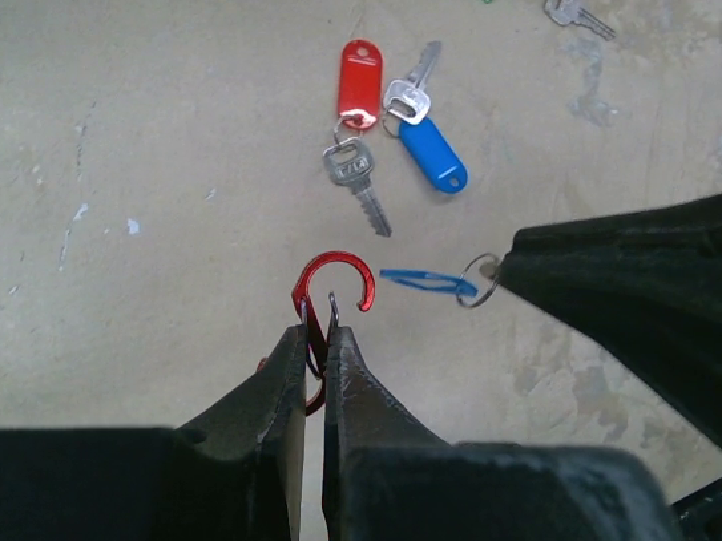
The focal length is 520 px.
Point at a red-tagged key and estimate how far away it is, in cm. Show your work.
Position in the image: (359, 95)
Edges: (358, 129), (362, 40)
Size in the image = √((362 - 358)² + (129 - 40)²) = 89 px
Actual size ≈ 4.8 cm
Depth = focal length × actual size / size in the image = 520 × 4.8 / 89 = 28.0 cm
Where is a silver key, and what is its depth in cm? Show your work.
Position in the image: (350, 164)
Edges: (339, 143), (385, 236)
Size in the image = √((385 - 339)² + (236 - 143)²) = 104 px
Actual size ≈ 5.2 cm
Depth = focal length × actual size / size in the image = 520 × 5.2 / 104 = 26.0 cm
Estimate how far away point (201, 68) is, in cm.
24.3
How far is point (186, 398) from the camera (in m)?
0.230
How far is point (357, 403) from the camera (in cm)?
8.8
